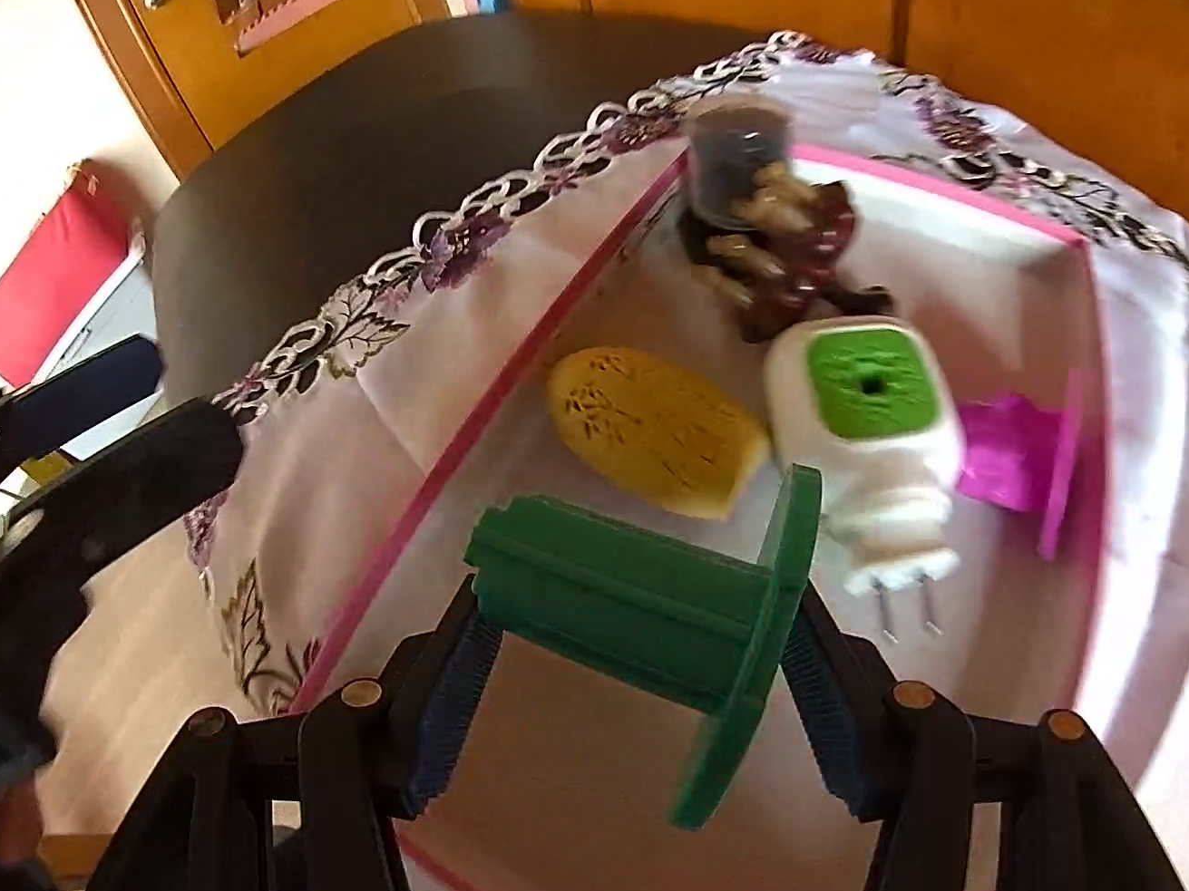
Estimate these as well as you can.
1. Tell me how far into the scene the dark jar sits, measured from the camera. (Unit: meters)
Approx. 0.194 metres
2. Grasp planning: width of the yellow oval case? (Unit: meters)
Approx. 0.042 metres
3. How far is the pink-rimmed box from where the picture was taken? (Unit: meters)
Approx. 0.179 metres
4. Which of the yellow oval case or the green plastic spool is the shorter distance from the camera?
The green plastic spool
